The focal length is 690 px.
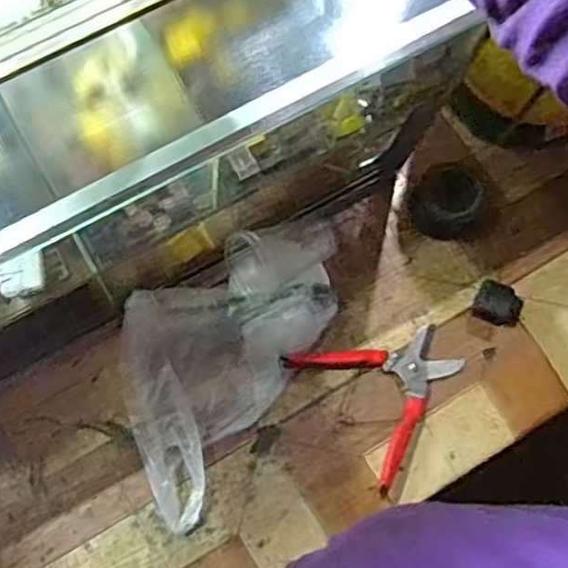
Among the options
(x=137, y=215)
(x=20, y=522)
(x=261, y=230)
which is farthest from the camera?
(x=261, y=230)

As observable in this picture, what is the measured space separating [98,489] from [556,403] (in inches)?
16.60

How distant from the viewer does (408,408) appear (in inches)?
24.05

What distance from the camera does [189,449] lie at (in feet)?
1.910

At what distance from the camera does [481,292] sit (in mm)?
660

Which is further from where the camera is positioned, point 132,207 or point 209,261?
point 209,261

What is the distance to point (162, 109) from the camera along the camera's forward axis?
537 millimetres

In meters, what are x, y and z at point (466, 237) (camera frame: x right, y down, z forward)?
(0.171, -0.043, 0.680)

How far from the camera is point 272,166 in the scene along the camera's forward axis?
645mm

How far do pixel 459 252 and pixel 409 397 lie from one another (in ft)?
0.508

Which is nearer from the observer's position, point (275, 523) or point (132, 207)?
point (132, 207)

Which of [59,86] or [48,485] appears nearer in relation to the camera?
[59,86]

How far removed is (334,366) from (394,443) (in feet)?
0.279

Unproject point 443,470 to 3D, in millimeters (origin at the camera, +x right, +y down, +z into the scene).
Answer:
(142, 168, 626)

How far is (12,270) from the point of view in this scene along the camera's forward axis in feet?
1.445

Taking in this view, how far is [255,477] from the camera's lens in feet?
1.964

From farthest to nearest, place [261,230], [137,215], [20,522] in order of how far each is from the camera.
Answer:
[261,230] > [20,522] > [137,215]

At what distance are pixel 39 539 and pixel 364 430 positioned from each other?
11.87 inches

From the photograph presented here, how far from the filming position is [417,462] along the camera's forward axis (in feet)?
2.046

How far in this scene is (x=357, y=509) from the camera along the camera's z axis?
1.970 feet

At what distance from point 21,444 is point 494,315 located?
44.8 centimetres

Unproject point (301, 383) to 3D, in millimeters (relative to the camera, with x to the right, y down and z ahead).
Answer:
(15, 91, 629)

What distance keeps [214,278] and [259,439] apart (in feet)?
0.506
